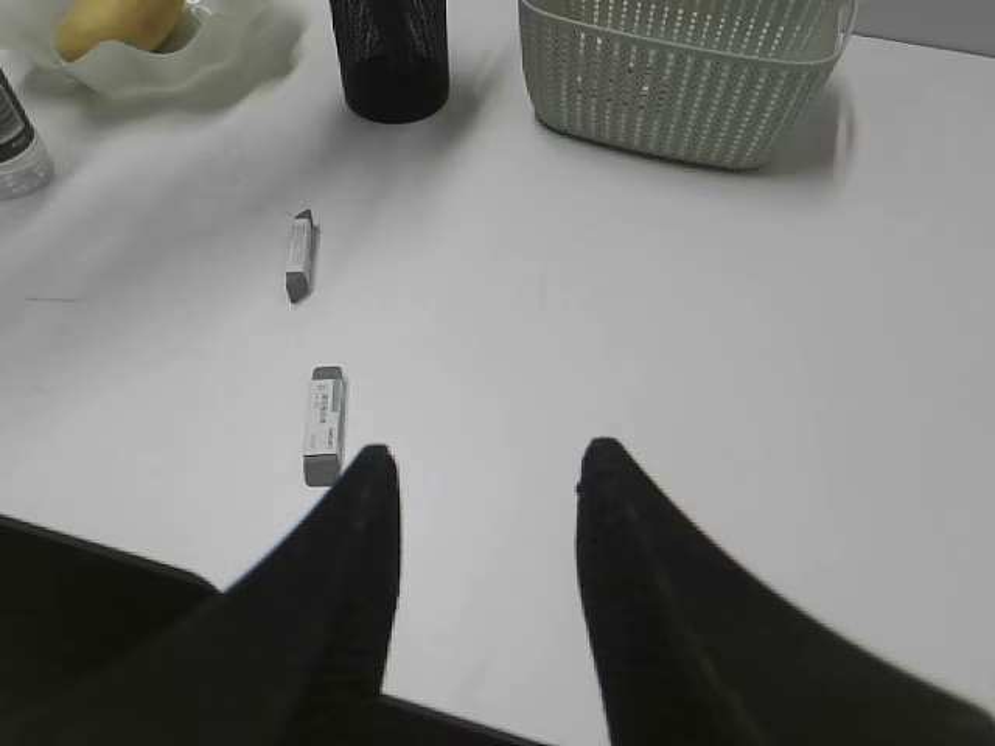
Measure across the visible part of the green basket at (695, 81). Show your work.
Physical size ≈ 17.7 cm
Edges: (527, 84), (823, 84)
Size in pixels = 823 − 527 = 296 px
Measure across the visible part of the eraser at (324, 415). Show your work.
Physical size ≈ 6.1 cm
Edges: (321, 486), (327, 366)
Size in pixels = √((327 − 321)² + (486 − 366)²) = 120 px
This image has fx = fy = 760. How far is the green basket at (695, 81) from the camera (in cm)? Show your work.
Depth = focal length × physical size ÷ size in pixels = 760 × 17.7 ÷ 296 = 45.4 cm
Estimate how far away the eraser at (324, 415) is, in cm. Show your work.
Depth = focal length × physical size ÷ size in pixels = 760 × 6.1 ÷ 120 = 38.6 cm
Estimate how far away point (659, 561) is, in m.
0.08
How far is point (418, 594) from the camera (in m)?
0.32
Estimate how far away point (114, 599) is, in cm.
31.9
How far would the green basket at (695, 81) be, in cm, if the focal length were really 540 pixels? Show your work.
Depth = focal length × physical size ÷ size in pixels = 540 × 17.7 ÷ 296 = 32.3 cm
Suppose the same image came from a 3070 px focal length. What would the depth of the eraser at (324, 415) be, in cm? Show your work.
Depth = focal length × physical size ÷ size in pixels = 3070 × 6.1 ÷ 120 = 156.1 cm
